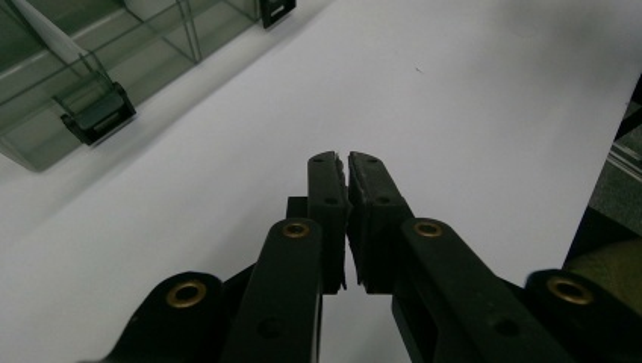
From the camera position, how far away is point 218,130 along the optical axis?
0.556 ft

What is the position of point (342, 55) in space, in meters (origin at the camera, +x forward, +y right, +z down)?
(0.202, 0.015, -0.078)

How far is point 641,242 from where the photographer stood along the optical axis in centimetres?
27.0

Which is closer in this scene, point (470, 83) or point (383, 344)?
point (383, 344)

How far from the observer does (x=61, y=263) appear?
0.13 metres

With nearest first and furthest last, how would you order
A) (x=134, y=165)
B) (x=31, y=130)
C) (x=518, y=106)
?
(x=31, y=130), (x=134, y=165), (x=518, y=106)

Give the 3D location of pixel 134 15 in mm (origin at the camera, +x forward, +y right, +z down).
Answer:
(192, -110, -98)

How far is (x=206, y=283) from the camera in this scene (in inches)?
2.51

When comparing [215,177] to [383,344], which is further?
[215,177]

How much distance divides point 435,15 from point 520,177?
0.419 feet

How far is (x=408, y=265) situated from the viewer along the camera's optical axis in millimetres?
72

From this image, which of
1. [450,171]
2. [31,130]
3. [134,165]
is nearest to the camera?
[31,130]

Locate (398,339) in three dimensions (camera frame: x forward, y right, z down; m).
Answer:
(0.137, 0.033, 0.067)

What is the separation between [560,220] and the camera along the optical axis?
172 mm

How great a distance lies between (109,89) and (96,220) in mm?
57

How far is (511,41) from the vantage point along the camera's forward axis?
0.747 ft

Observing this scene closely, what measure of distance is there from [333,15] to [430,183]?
0.424 feet

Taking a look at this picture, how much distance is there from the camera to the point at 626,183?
3.511 ft

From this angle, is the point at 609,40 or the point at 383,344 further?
the point at 609,40

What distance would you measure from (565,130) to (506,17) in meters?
0.10

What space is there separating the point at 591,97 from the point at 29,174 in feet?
1.06

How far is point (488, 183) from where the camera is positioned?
176 millimetres

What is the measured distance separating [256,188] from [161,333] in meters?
0.11
